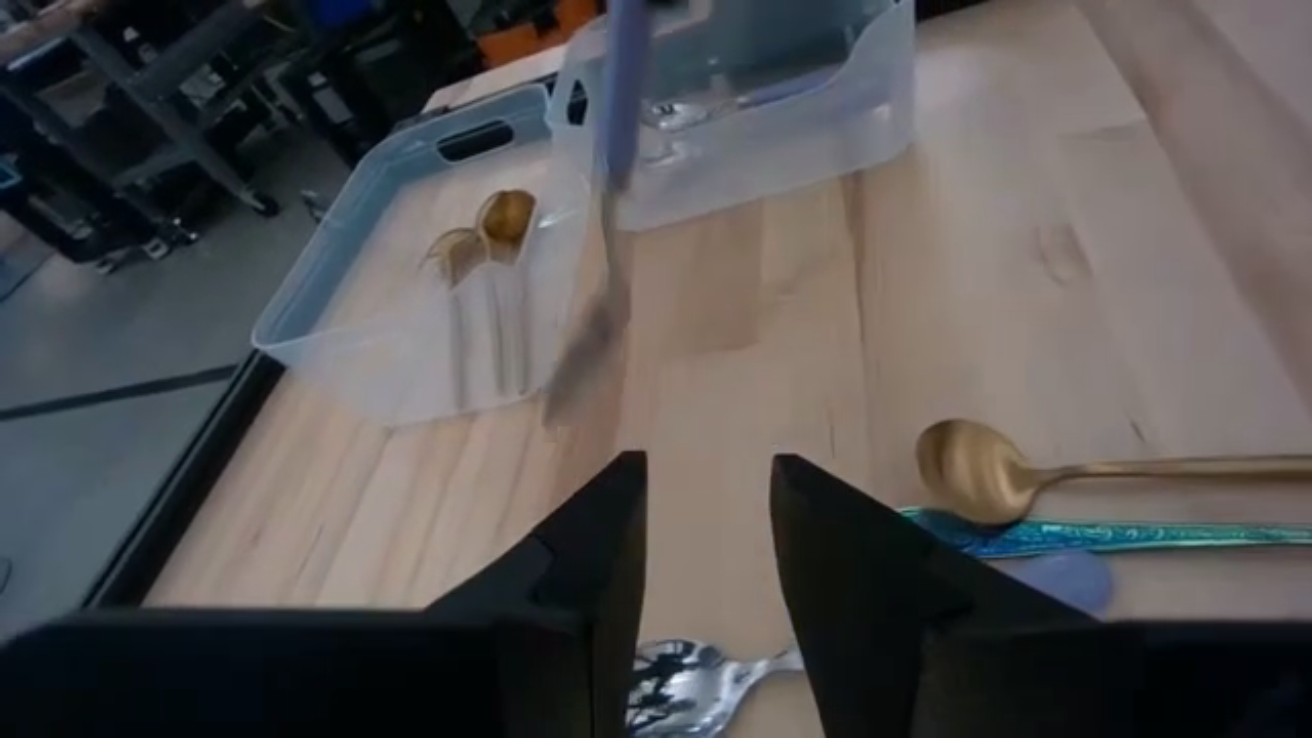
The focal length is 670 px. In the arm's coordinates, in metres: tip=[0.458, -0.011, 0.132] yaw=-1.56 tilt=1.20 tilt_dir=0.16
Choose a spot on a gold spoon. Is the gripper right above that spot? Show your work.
Gold spoon: pixel (985, 470)
Spot straight below the gripper: below the image
Offset right in the image ≈ 0.061 m
Offset up in the image ≈ 0.070 m
Image right, in the arm's axes = (cos(yaw), sin(yaw)) = (cos(-1.56), sin(-1.56)) = (0.011, -1.000)
Image up, in the arm's axes = (-sin(yaw), cos(yaw)) = (1.000, 0.011)
Move = offset right × image right + offset up × image up = 0.061 × (0.011, -1.000) + 0.070 × (1.000, 0.011) = (0.071, -0.060) m
Goal = tip + move = (0.458, -0.011) + (0.071, -0.060) = (0.529, -0.071) m
Length of the move = √(0.071² + (-0.060)²) = 0.093 m
Lined up (within 0.02 m)? 0.093 ≥ 0.02, so no
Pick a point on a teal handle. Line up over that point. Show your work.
Teal handle: pixel (1067, 538)
Spot straight below the gripper: below the image
Offset right in the image ≈ 0.078 m
Offset up in the image ≈ 0.049 m
Image right, in the arm's axes = (cos(yaw), sin(yaw)) = (cos(-1.56), sin(-1.56)) = (0.011, -1.000)
Image up, in the arm's axes = (-sin(yaw), cos(yaw)) = (1.000, 0.011)
Move = offset right × image right + offset up × image up = 0.078 × (0.011, -1.000) + 0.049 × (1.000, 0.011) = (0.050, -0.077) m
Goal = tip + move = (0.458, -0.011) + (0.050, -0.077) = (0.508, -0.088) m
Length of the move = √(0.050² + (-0.077)²) = 0.092 m
Lined up to begin with (within 0.02 m)? 0.092 ≥ 0.02, so no
